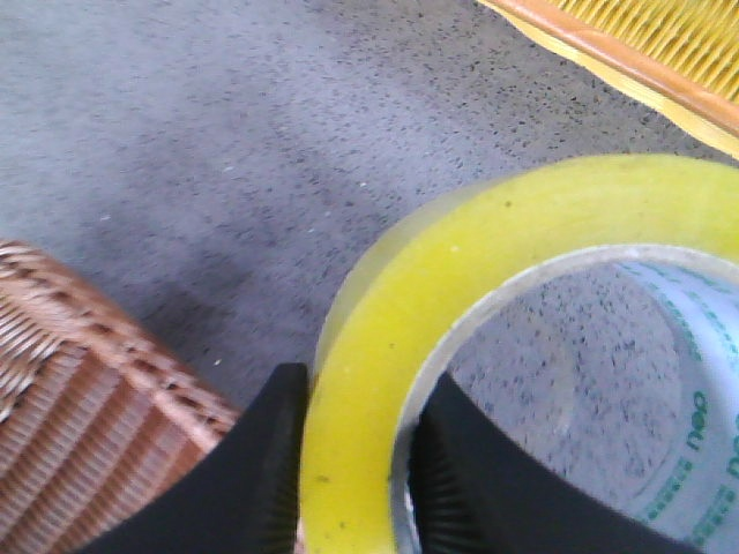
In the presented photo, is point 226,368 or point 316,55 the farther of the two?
point 316,55

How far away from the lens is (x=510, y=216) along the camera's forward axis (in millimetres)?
85

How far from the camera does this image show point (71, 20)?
362mm

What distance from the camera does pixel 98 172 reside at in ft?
1.109

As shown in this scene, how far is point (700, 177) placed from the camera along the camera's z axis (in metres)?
0.085

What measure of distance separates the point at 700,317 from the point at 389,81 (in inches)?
9.28

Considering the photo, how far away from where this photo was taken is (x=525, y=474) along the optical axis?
71mm

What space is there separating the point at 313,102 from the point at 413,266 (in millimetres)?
258

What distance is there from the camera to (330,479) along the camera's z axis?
0.296 ft

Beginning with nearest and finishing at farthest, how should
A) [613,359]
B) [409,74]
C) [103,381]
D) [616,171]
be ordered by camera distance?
1. [616,171]
2. [613,359]
3. [103,381]
4. [409,74]

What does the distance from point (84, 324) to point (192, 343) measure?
0.065 metres

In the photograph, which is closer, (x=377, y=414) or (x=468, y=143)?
(x=377, y=414)

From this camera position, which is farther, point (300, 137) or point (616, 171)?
point (300, 137)

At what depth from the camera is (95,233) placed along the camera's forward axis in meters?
0.329

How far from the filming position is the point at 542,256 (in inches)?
3.36

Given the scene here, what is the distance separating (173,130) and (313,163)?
0.290 ft

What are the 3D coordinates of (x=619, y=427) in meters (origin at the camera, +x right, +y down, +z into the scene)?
(0.116, 0.082, 0.266)

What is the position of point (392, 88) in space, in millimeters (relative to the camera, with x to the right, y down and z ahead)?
(12, -92, 319)

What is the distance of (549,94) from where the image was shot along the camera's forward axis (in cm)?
30.3

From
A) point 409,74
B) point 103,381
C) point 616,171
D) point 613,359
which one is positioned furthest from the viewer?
point 409,74

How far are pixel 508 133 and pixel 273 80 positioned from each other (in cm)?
13.9

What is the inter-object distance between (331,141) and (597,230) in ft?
0.811

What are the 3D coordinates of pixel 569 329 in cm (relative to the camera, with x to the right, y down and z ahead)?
(9.7, 3.8, 27.7)
